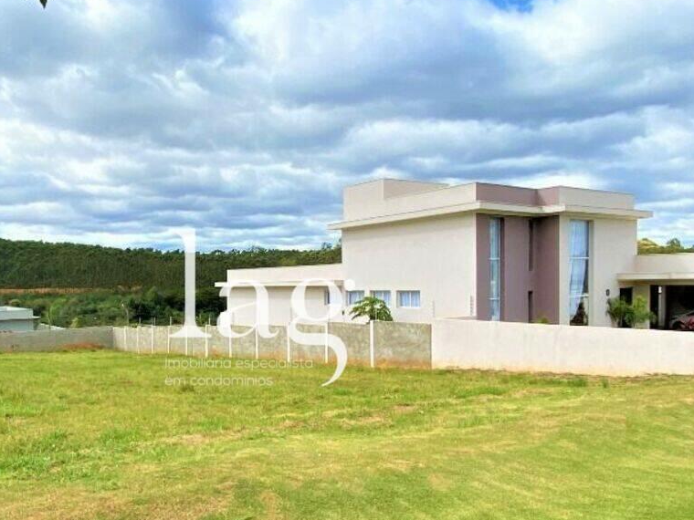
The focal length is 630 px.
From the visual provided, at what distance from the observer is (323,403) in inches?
445

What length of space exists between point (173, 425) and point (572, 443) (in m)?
5.11

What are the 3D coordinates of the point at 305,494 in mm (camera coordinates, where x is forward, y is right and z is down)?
(4534, -311, 1731)

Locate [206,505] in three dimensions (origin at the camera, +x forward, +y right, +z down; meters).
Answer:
(4.05, -0.94, 1.66)

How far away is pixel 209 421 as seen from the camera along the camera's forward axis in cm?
898

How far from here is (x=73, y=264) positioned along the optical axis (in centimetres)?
6790

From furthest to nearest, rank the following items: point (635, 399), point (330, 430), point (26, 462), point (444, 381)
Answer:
point (444, 381) → point (635, 399) → point (330, 430) → point (26, 462)

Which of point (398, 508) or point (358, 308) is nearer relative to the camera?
point (398, 508)

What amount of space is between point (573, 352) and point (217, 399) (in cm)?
893

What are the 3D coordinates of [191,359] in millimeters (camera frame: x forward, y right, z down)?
(23342, -5975, 3841)

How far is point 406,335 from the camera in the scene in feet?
61.9

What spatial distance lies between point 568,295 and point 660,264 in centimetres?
413

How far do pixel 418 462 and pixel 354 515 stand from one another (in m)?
1.56

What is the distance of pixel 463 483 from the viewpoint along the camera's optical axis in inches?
211

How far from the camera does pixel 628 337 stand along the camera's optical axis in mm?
15011

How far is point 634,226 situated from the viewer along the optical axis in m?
27.1

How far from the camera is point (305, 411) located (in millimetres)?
10300

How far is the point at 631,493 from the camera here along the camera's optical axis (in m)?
5.61

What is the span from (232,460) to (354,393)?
23.9 ft

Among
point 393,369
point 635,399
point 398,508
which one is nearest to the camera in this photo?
point 398,508

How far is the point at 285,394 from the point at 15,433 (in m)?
5.91

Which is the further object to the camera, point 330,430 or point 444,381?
point 444,381

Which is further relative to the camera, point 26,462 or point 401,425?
point 401,425
